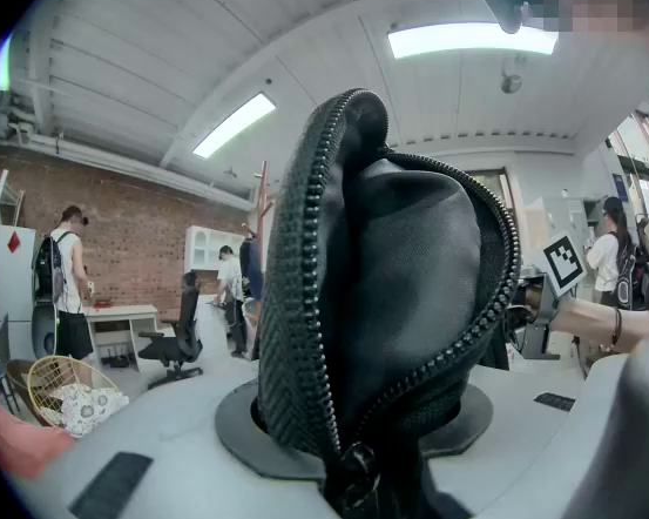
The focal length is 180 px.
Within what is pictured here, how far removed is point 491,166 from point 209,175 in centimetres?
437.0

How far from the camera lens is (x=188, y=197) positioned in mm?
2530

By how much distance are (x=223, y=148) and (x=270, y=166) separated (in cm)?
75.3

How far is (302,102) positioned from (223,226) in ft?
8.166

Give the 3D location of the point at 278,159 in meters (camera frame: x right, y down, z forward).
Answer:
(-0.708, -1.484, 2.442)

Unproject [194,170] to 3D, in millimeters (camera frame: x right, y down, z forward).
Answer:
(-2180, -1441, 2480)

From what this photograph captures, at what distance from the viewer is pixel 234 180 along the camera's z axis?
295.7 centimetres

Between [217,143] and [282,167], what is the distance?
1211 mm

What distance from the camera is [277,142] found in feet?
6.831

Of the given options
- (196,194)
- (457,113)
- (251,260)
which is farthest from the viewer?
(196,194)

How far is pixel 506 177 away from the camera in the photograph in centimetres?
153.6

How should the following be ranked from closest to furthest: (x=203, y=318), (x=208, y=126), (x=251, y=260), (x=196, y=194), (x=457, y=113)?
1. (x=251, y=260)
2. (x=457, y=113)
3. (x=208, y=126)
4. (x=203, y=318)
5. (x=196, y=194)

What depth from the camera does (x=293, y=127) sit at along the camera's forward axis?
71.45 inches

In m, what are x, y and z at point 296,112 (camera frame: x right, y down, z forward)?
(-0.344, -1.561, 1.586)

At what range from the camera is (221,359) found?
2075 millimetres

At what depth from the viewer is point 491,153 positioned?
1476 millimetres

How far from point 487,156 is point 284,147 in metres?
2.688

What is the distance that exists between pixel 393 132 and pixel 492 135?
4.335 feet

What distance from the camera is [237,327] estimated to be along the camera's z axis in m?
2.204

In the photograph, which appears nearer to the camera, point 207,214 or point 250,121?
point 250,121

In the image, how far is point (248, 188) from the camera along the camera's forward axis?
3.303 metres

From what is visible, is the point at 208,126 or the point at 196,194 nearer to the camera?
the point at 208,126
